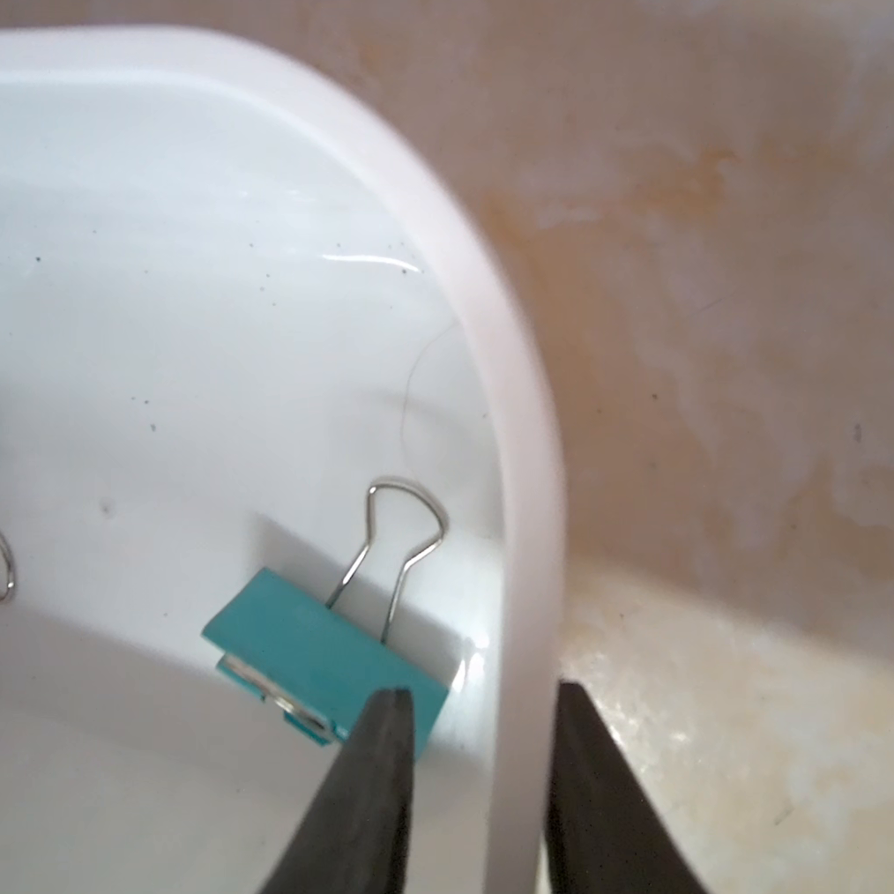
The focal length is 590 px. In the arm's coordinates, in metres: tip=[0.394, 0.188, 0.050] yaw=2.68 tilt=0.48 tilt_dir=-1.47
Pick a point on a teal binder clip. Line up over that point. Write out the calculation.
Teal binder clip: at (321, 644)
Going straight down, the gripper lands at: (513, 629)
Gap right in the image ≈ -0.044 m
Gap up in the image ≈ -0.005 m
Image right, in the arm's axes = (cos(yaw), sin(yaw)) = (cos(2.68), sin(2.68)) = (-0.895, 0.445)
Image up, in the arm's axes = (-sin(yaw), cos(yaw)) = (-0.445, -0.895)
Move = gap right × image right + gap up × image up = -0.044 × (-0.895, 0.445) + (-0.005) × (-0.445, -0.895) = (0.042, -0.015) m
Goal = tip + move = (0.394, 0.188) + (0.042, -0.015) = (0.436, 0.173) m
Distance to move = √(0.042² + (-0.015)²) = 0.045 m
Lined up to begin with (within 0.02 m)? 0.045 ≥ 0.02, so no
